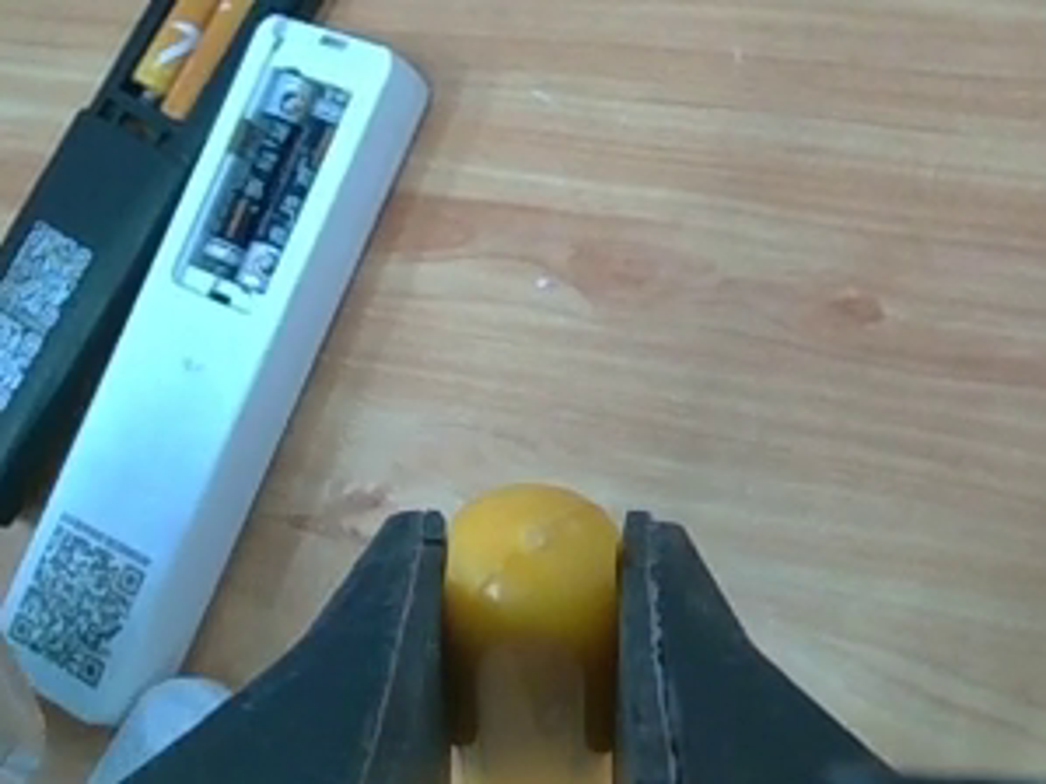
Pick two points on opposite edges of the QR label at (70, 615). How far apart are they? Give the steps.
Real span ~ 2.9 cm
Opposite edges: (46, 664), (110, 536)
Apparent span = sqrt((110 - 46)**2 + (664 - 536)**2) = 143 px
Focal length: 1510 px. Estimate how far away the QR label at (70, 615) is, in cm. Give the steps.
Distance = focal length * real span / apparent span = 1510 * 2.9 / 143 = 30.6 cm
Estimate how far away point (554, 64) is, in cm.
31.4
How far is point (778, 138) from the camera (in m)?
0.292
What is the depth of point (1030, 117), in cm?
27.5
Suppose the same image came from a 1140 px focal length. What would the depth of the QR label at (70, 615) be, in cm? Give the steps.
Distance = focal length * real span / apparent span = 1140 * 2.9 / 143 = 23.1 cm
